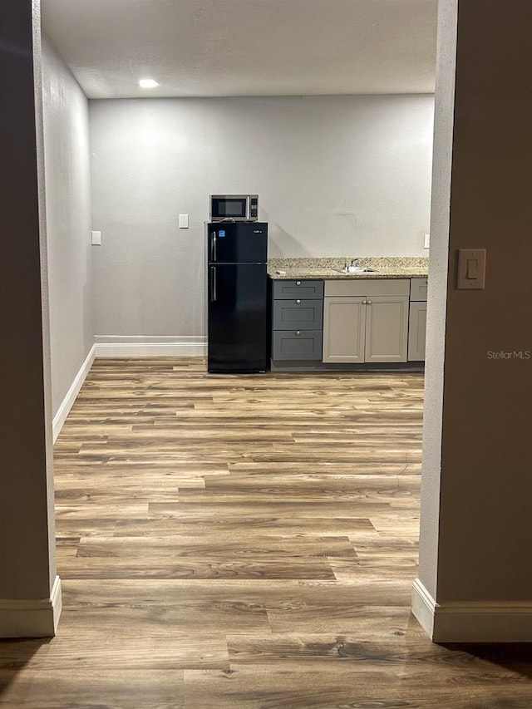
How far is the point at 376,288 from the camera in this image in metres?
6.70

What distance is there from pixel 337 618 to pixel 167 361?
4.95 metres

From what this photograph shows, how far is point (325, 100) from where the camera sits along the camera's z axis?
23.4 feet

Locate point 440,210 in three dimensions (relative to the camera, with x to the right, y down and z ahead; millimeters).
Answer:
(515, -423, 2320)

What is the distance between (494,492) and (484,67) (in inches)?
48.6

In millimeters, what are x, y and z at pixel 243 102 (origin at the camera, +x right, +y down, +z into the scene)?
(-200, -2287, 7156)

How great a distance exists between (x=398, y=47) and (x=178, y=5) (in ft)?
5.58

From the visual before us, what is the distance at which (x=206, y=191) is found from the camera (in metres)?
7.32

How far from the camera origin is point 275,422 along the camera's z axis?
510 cm

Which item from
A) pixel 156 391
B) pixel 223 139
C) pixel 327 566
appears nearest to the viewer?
pixel 327 566

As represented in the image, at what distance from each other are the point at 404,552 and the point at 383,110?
5096 mm

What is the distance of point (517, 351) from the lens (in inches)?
91.3

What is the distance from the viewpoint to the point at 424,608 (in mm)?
2500

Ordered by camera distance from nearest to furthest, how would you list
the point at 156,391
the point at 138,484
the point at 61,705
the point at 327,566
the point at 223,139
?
the point at 61,705 → the point at 327,566 → the point at 138,484 → the point at 156,391 → the point at 223,139

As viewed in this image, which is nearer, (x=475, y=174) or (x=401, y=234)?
(x=475, y=174)

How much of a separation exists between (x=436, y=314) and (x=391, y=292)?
14.5 ft

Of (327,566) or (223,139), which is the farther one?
(223,139)

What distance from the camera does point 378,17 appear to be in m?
4.41

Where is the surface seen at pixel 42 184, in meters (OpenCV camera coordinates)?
(-0.66, -0.50, 2.32)

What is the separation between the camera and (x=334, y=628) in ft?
8.16

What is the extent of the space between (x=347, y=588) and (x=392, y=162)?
529cm

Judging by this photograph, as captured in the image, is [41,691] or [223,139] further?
[223,139]

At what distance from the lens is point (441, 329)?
233 cm
